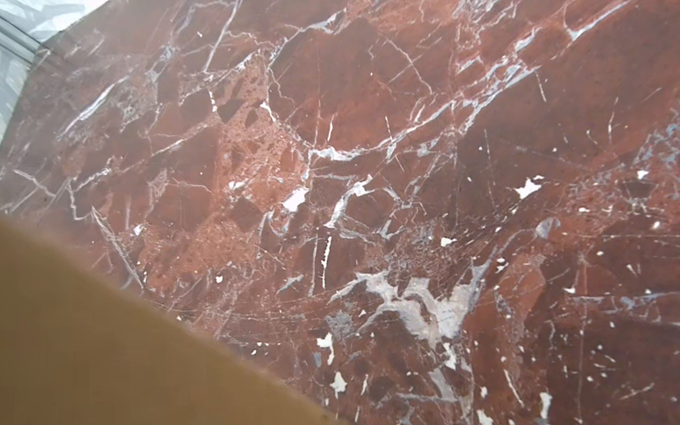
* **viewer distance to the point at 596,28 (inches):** 8.4
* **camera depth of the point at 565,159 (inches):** 7.7
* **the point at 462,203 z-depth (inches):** 8.6
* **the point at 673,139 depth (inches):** 6.7
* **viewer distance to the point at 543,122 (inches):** 8.2
